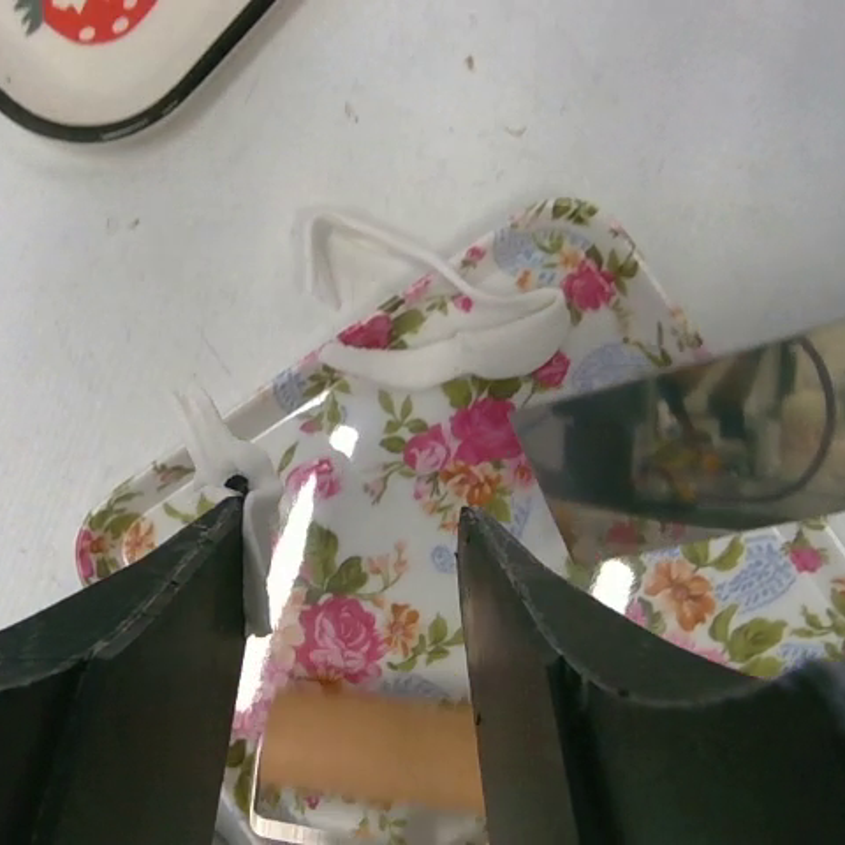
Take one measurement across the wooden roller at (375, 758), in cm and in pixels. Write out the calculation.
Actual span ≈ 3.1 cm
Edge pixels: (370, 800), (383, 697)
Span in pixels = √((383 - 370)² + (800 - 697)²) = 104 px
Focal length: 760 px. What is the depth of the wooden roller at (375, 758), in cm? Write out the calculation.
Depth = focal length × actual span / span in pixels = 760 × 3.1 / 104 = 22.7 cm
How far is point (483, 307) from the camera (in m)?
0.261
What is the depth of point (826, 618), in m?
0.257
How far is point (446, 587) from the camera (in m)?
0.258
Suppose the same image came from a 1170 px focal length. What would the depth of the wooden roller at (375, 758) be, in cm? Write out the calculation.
Depth = focal length × actual span / span in pixels = 1170 × 3.1 / 104 = 34.9 cm
